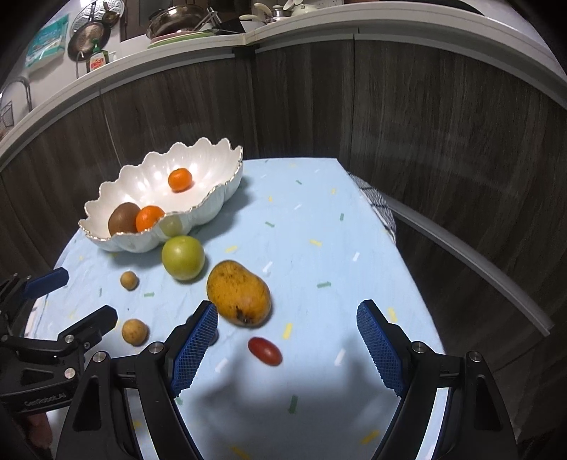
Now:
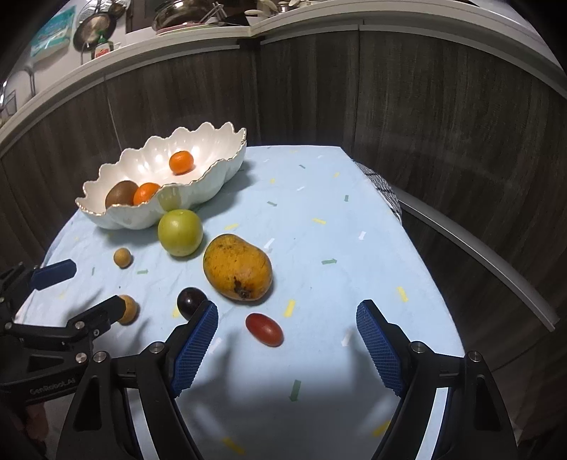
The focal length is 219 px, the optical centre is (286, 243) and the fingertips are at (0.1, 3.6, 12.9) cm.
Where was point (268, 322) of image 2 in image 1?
[268, 345]
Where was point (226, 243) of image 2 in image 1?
[227, 272]
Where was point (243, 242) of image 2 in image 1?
[243, 270]
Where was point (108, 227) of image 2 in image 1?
[112, 250]
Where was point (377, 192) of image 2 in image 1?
[372, 209]
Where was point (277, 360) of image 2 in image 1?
[277, 378]
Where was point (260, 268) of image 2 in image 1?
[259, 297]
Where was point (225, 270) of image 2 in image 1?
[228, 299]
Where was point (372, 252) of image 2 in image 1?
[365, 273]
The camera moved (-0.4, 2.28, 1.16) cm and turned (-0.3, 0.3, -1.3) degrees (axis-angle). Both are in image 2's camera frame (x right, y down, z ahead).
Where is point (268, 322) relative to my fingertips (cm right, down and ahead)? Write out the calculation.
Same point in image 1: (268, 345)
Lens distortion: too large to triangulate
Depth by eye ≈ 14.2 cm
Right of the camera ≈ -1.2 cm
Down from the camera ≈ 5.4 cm
From the fingertips = (right, down, depth) − fingertips = (-1.2, 5.4, 14.2) − (0.1, 3.6, 12.9) = (-1.3, 1.8, 1.3) cm
Between the fingers? no
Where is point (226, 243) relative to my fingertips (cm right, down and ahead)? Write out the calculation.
Same point in image 1: (227, 272)
Lens distortion: small
Without the rotation = (227, 272) rotated by (0.3, -0.3, 1.3) degrees = (225, 270)
Shift in y = 270 − 243 = 27 px
Pixels from centre = 270 − 243 = 27 px
Depth = (focal length × move down − pixels from centre × move ahead) / shift = (219 × 2.28 − 27 × 1.16) / 27 = (499.32 − 31.32) / 27 = 468 / 27 = 17.3 cm
Right of the camera ≈ -4.9 cm
Down from the camera ≈ 0.0 cm
From the fingertips = (right, down, depth) − fingertips = (-4.9, 0.0, 17.3) − (0.1, 3.6, 12.9) = (-5.0, -3.6, 4.4) cm
Between the fingers? no
